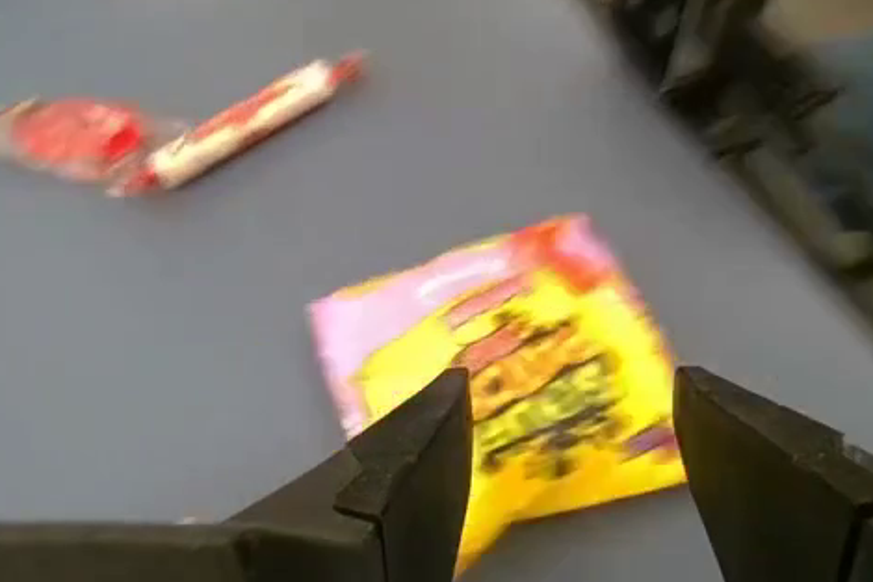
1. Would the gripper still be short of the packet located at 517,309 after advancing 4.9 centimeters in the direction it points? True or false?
False.
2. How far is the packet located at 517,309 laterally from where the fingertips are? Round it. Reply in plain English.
For the packet located at 517,309: 1 centimeter to the left.
